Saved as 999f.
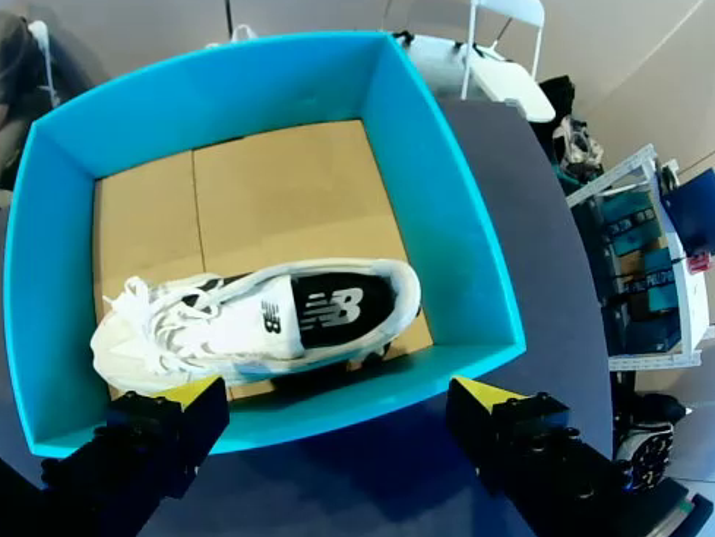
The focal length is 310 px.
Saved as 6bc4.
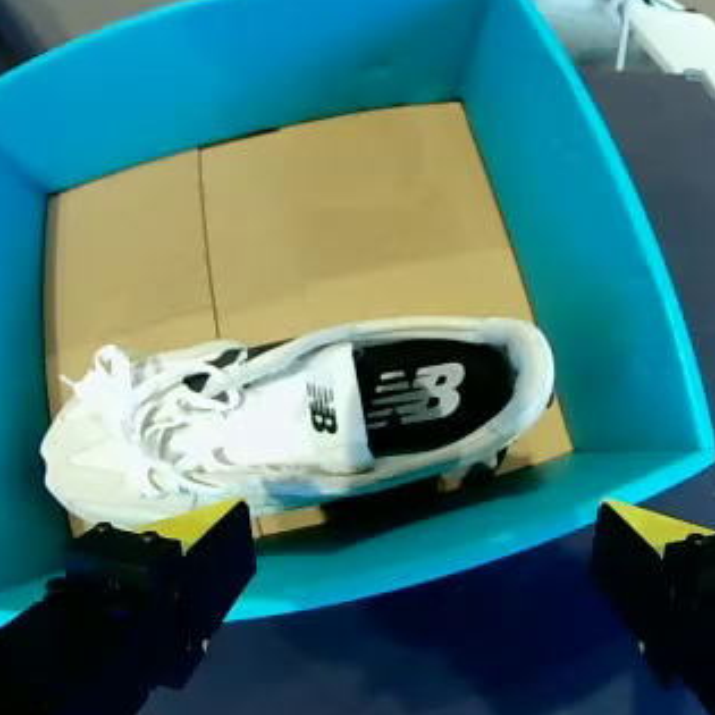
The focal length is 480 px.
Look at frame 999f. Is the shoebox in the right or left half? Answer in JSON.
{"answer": "left"}

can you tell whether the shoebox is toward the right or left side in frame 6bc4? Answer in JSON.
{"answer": "right"}

